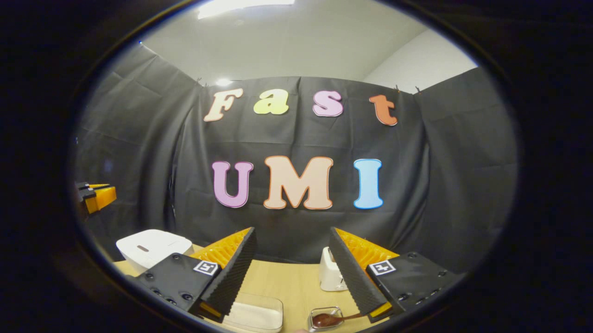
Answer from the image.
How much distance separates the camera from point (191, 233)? 674 millimetres.
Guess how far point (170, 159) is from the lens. 764 millimetres.
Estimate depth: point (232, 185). 742 millimetres.
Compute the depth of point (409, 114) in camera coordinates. 821 millimetres.
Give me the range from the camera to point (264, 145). 776 millimetres.
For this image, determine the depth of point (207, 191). 738 millimetres.
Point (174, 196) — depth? 753 millimetres.
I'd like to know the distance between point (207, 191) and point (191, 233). 360 millimetres.
